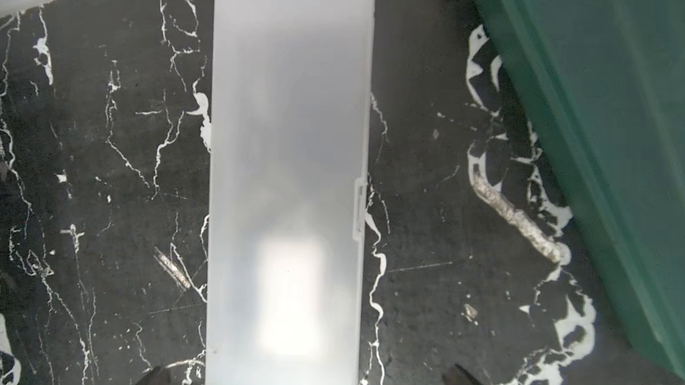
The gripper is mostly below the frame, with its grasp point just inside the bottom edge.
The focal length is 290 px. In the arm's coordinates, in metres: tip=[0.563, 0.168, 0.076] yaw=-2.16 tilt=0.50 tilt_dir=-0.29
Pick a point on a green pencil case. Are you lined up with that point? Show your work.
Green pencil case: pixel (626, 131)
Spot straight below the gripper: (327, 320)
Offset right in the picture ≈ 0.115 m
Offset up in the picture ≈ 0.080 m
Picture right, in the arm's axes = (cos(yaw), sin(yaw)) = (cos(-2.16), sin(-2.16)) = (-0.556, -0.831)
Picture up, in the arm's axes = (-sin(yaw), cos(yaw)) = (0.831, -0.556)
Move = offset right · picture right + offset up · picture up = 0.115 · (-0.556, -0.831) + 0.080 · (0.831, -0.556) = (0.003, -0.140) m
Target = tip + move = (0.563, 0.168) + (0.003, -0.140) = (0.566, 0.028) m
Length of the move = √(0.003² + (-0.140)²) = 0.140 m
Lined up (within 0.02 m)? 0.140 ≥ 0.02, so no
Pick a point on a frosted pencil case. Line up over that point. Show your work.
Frosted pencil case: pixel (287, 177)
Spot straight below the gripper: (327, 320)
Offset right in the picture ≈ -0.022 m
Offset up in the picture ≈ 0.068 m
Picture right, in the arm's axes = (cos(yaw), sin(yaw)) = (cos(-2.16), sin(-2.16)) = (-0.556, -0.831)
Picture up, in the arm's axes = (-sin(yaw), cos(yaw)) = (0.831, -0.556)
Move = offset right · picture right + offset up · picture up = -0.022 · (-0.556, -0.831) + 0.068 · (0.831, -0.556) = (0.069, -0.020) m
Target = tip + move = (0.563, 0.168) + (0.069, -0.020) = (0.632, 0.148) m
Length of the move = √(0.069² + (-0.020)²) = 0.072 m
Already lined up (within 0.02 m)? 0.072 ≥ 0.02, so no
